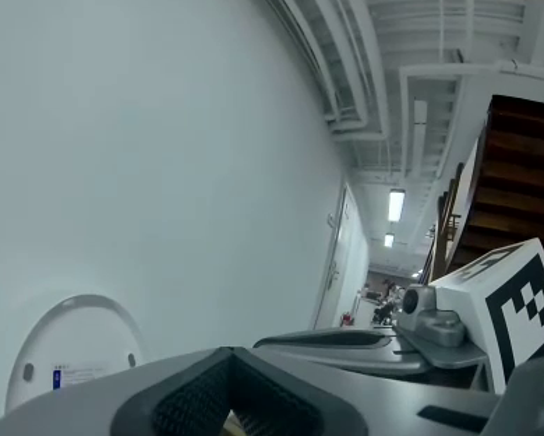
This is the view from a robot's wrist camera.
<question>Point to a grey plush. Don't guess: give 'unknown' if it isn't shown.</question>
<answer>unknown</answer>
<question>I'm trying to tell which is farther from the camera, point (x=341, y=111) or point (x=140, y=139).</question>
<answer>Point (x=341, y=111).</answer>
